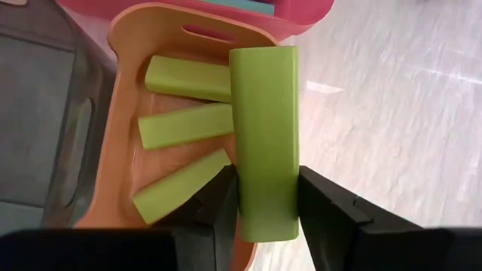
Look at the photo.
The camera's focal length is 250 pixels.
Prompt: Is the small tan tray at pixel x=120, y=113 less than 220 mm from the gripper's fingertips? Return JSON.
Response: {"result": true}

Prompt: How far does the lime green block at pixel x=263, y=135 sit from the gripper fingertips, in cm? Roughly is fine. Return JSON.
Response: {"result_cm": 3}

